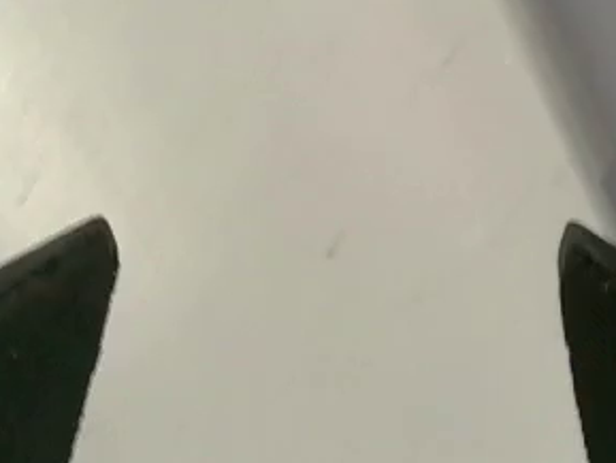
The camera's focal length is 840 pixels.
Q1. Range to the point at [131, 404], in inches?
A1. approximately 18.7 inches

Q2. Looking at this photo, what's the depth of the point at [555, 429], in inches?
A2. approximately 24.9 inches

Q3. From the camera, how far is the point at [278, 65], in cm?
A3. approximately 51.3 centimeters

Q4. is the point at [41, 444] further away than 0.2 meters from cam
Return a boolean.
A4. false

